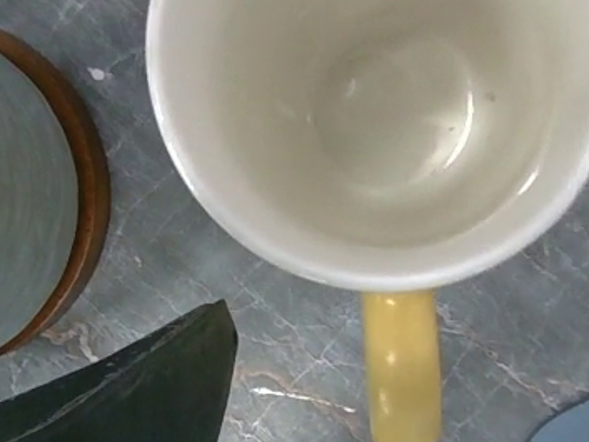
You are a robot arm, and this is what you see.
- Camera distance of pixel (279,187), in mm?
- about 149 mm
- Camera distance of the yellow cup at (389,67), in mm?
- about 217 mm
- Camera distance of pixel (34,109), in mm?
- about 213 mm
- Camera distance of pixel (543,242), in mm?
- about 220 mm
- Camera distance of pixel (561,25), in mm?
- about 128 mm
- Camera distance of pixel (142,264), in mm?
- about 238 mm
